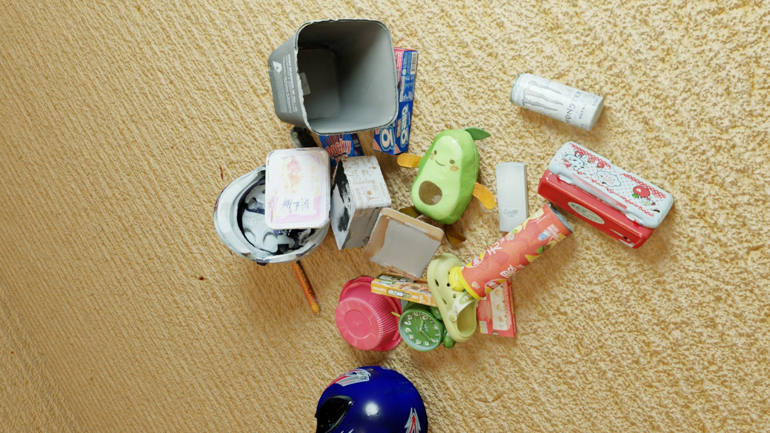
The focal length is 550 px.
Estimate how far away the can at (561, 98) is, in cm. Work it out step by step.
Opposite edges: (512, 86), (600, 115)
True size across the view ≈ 15.6 cm
Size in pixels = √((600 - 512)² + (115 - 86)²) = 93 px
Depth = focal length × true size / size in pixels = 550 × 15.6 / 93 = 92.3 cm
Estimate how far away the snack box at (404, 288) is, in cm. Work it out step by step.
Opposite edges: (371, 282), (432, 295)
True size across the view ≈ 13.4 cm
Size in pixels = √((432 - 371)² + (295 - 282)²) = 62 px
Depth = focal length × true size / size in pixels = 550 × 13.4 / 62 = 118.9 cm
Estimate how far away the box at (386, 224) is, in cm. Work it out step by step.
Opposite edges: (333, 175), (423, 272)
True size across the view ≈ 26.9 cm
Size in pixels = √((423 - 333)² + (272 - 175)²) = 132 px
Depth = focal length × true size / size in pixels = 550 × 26.9 / 132 = 112.1 cm
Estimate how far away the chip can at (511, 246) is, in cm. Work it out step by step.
Opposite edges: (455, 289), (563, 216)
True size across the view ≈ 24.0 cm
Size in pixels = √((563 - 455)² + (289 - 216)²) = 130 px
Depth = focal length × true size / size in pixels = 550 × 24.0 / 130 = 101.5 cm
